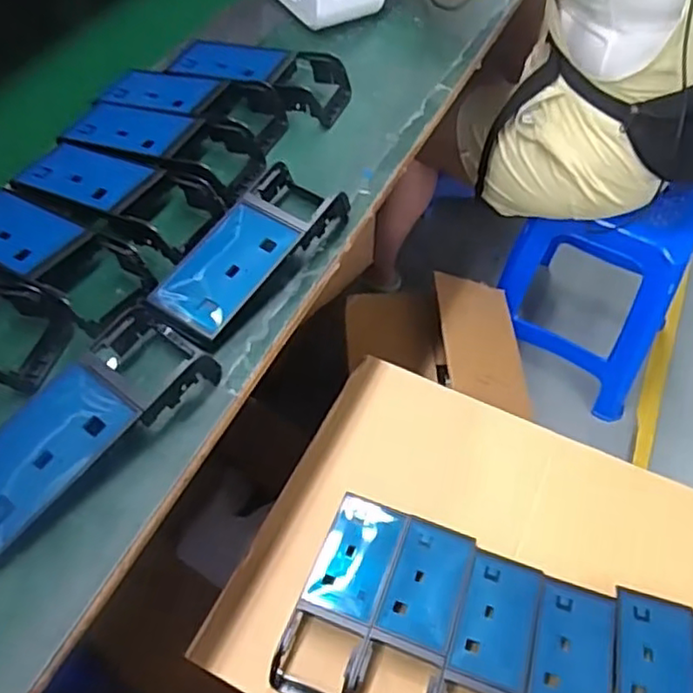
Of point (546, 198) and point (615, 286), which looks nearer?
point (546, 198)

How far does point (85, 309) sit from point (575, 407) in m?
1.08

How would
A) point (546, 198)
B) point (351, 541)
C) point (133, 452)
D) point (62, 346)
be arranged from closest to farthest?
point (133, 452)
point (62, 346)
point (351, 541)
point (546, 198)

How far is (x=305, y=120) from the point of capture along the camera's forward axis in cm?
76.1

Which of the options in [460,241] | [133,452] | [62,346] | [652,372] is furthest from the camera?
[460,241]

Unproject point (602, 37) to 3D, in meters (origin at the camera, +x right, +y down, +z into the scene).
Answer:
(0.354, -0.427, 0.918)

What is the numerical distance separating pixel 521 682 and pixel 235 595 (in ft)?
0.97

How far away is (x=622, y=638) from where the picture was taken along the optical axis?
26.20 inches

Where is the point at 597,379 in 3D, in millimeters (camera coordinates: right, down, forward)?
(511, 66, 1355)

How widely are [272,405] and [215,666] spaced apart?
0.61m

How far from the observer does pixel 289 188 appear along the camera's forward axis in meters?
0.69

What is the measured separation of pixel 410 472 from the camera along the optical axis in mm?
771

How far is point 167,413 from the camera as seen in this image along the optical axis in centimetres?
51.9

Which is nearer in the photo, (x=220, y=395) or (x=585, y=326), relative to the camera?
(x=220, y=395)

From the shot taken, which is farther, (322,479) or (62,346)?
(322,479)

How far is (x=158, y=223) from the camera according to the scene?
2.117ft

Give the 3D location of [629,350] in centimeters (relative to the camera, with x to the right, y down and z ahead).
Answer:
(53.2, 0.7, 125.4)

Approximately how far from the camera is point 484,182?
114.7 cm

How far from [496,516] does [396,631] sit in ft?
0.56

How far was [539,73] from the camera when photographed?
103.2 centimetres

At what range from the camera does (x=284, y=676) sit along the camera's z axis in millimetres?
650

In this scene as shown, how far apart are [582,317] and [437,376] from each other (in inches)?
22.00

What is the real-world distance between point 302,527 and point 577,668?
1.012 feet
